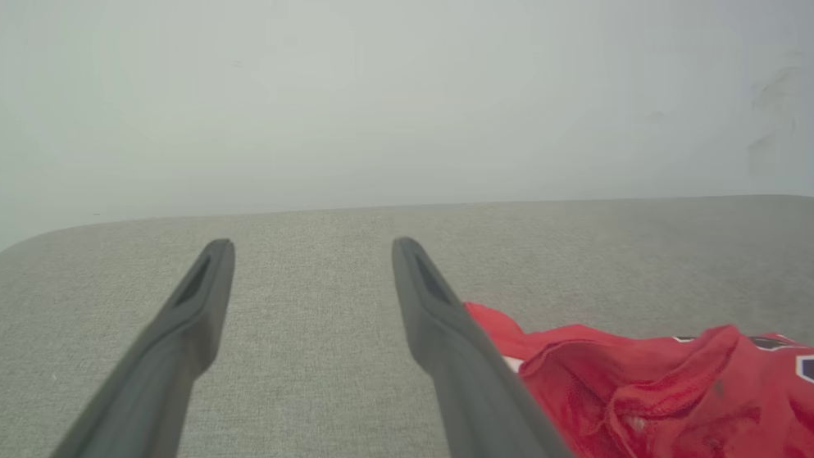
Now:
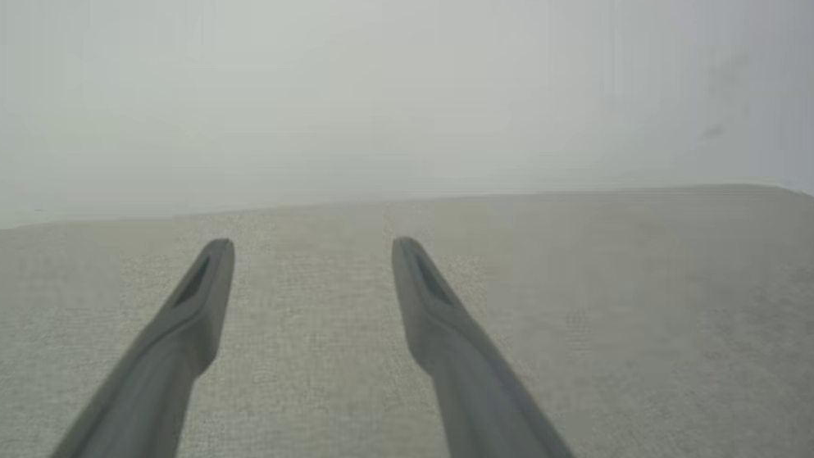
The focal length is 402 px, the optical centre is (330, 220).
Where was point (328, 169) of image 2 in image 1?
[388, 175]
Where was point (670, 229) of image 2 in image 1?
[709, 231]
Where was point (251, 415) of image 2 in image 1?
[346, 352]
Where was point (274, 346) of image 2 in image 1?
[359, 307]
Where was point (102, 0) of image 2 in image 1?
[206, 30]
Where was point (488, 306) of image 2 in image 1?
[537, 285]
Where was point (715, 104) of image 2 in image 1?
[768, 119]
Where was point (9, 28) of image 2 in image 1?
[129, 52]
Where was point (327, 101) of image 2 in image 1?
[391, 114]
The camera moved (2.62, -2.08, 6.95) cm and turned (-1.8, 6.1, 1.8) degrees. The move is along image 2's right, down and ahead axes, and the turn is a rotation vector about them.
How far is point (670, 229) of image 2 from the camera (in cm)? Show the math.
Match in image 1: (709, 231)
Lens distortion: too large to triangulate
Estimated depth ~ 37.0 cm
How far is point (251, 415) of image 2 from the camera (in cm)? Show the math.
Match in image 1: (346, 352)
Lens distortion: small
Corrected for the turn = (346, 352) rotated by (1.8, -6.1, -1.8) degrees = (307, 338)
Parallax in y = 338 - 415 = -77 px
Pixels from centre = 338 - 220 = 118 px
Depth = (focal length * move down - pixels from centre * move ahead) / parallax = (402 * (-2.08) - 118 * 6.95) / (-77) = (-836.16 - 820.1) / (-77) = -1656.26 / (-77) = 21.5 cm
